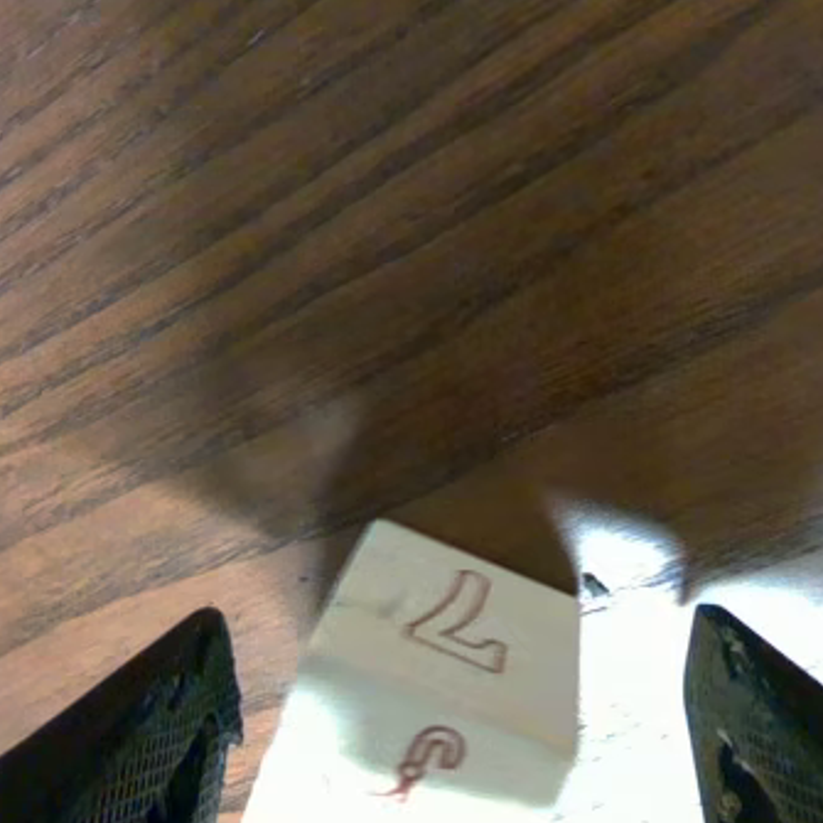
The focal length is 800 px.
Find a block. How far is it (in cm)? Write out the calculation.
Position in the image: (423, 738)
Edge pixels: (301, 670), (567, 772)
Size in pixels = √((567 − 301)² + (772 − 670)²) = 285 px
Actual size ≈ 2.9 cm
Distance from the camera = focal length × actual size ÷ size in pixels = 800 × 2.9 ÷ 285 = 8.1 cm
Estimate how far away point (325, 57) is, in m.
0.093
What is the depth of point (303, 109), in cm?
9.5
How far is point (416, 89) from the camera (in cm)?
9.2
